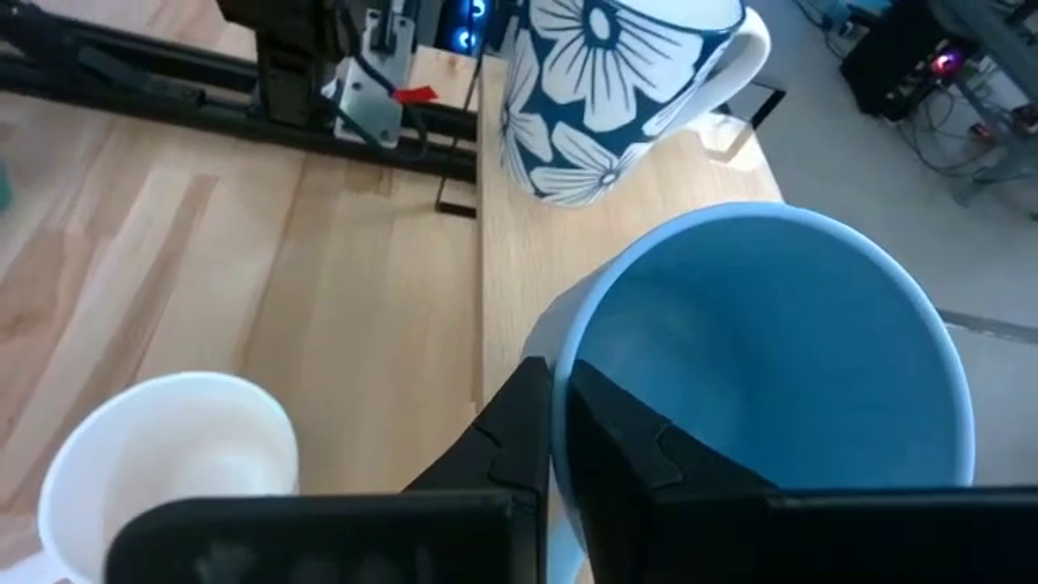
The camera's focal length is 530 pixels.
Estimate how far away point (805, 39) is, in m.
3.21
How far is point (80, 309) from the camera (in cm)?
31.2
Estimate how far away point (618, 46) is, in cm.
18.7
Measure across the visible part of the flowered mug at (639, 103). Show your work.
True size ≈ 10.4 cm
Endpoints: (503, 103), (722, 103)
Size in pixels = 722 - 503 = 219 px
